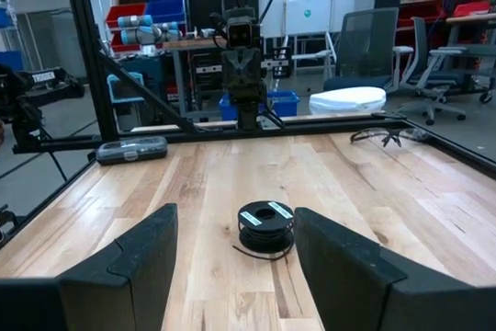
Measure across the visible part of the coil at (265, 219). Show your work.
Physical size ≈ 6.7 cm
Opposite edges: (265, 200), (265, 253)
Size in the image = 253 - 200 = 53 px
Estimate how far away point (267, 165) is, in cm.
57.8
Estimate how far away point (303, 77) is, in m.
5.194
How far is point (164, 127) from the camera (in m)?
0.856
